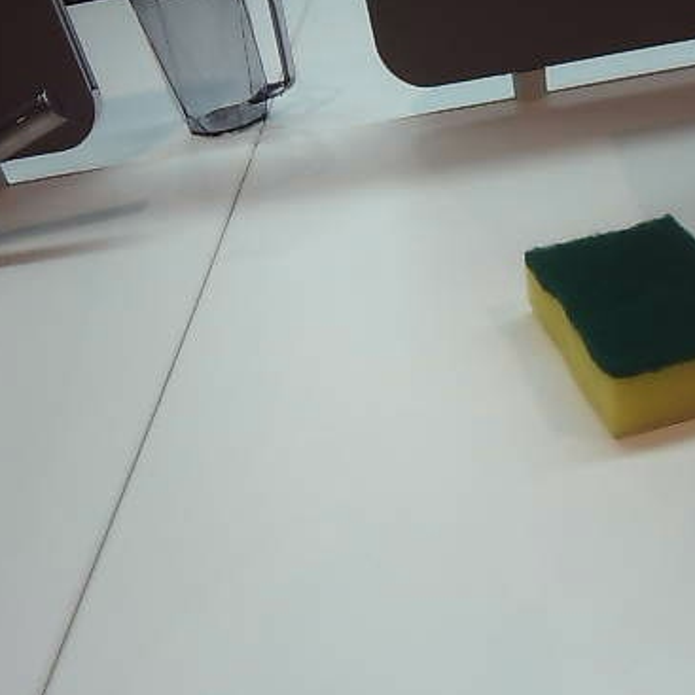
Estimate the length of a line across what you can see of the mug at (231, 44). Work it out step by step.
Physical span: about 9.8 cm
Opposite edges: (157, 64), (287, 31)
Span in pixels = sqrt((287 - 157)^2 + (64 - 31)^2) = 134 px
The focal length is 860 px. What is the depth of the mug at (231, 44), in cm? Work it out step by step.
Depth = focal length * physical span / span in pixels = 860 * 9.8 / 134 = 62.9 cm
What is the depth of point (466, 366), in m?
0.363
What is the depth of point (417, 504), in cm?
30.0
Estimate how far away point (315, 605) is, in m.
0.272
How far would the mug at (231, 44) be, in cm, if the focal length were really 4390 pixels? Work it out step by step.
Depth = focal length * physical span / span in pixels = 4390 * 9.8 / 134 = 321.1 cm
